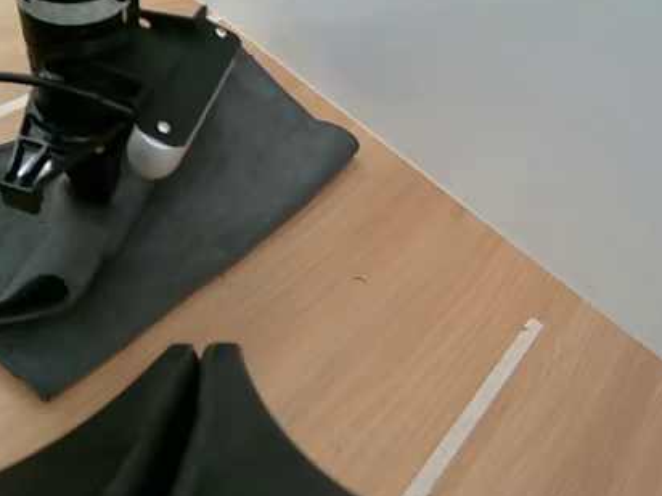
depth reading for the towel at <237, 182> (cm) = 53.1
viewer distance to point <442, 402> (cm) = 47.3
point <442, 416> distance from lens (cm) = 46.6
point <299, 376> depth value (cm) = 45.0
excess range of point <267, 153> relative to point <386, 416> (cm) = 11.1
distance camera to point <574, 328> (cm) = 55.3
